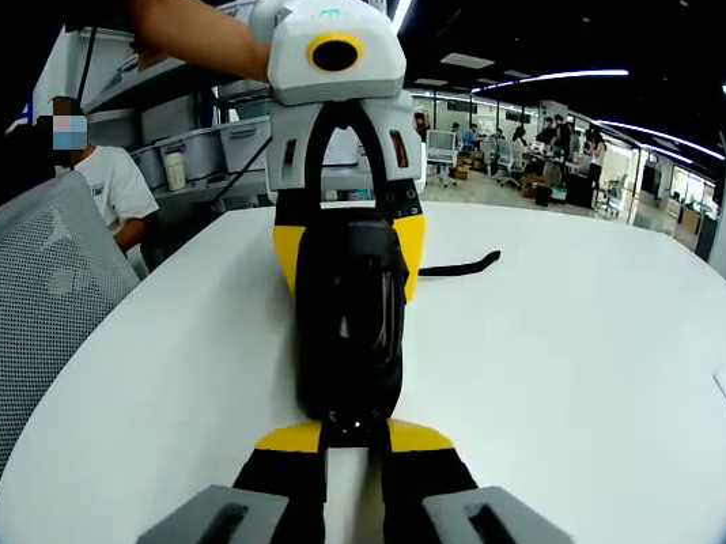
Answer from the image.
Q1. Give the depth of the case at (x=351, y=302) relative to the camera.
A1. 4.3 in

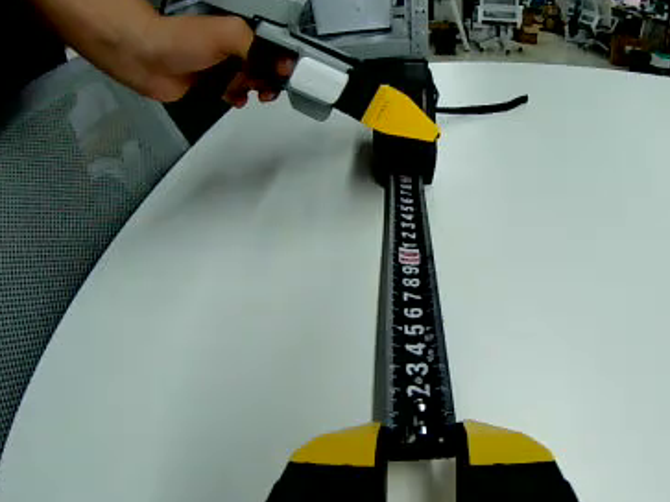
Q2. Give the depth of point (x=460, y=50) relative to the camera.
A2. 140.2 in

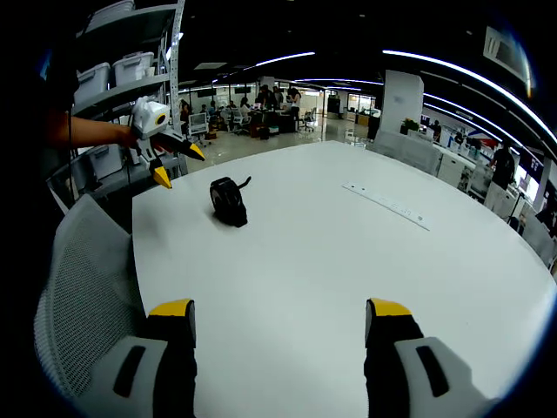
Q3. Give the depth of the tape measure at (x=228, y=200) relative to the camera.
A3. 14.0 in

